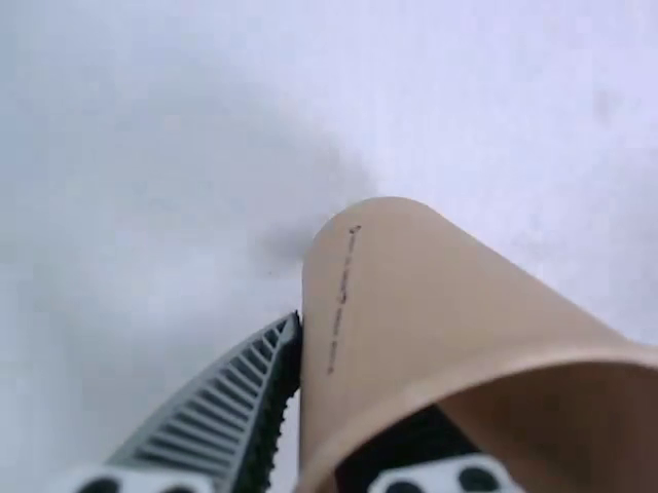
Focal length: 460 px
Input: From where the camera sits, does the surface at <282, 312> lie nearer than the surface at <373, 101>?
Output: no
Input: Estimate how far the surface at <282, 312> lies from the surface at <219, 41> in the physical scene. I need it in cm.
Output: around 10.2 centimetres
Input: From where this photo was taken, how far away is the surface at <232, 200>? I need it in cm.
Output: around 17.4 centimetres
Input: what depth is the surface at <217, 25> at
I need it in cm.
Output: around 15.4 centimetres
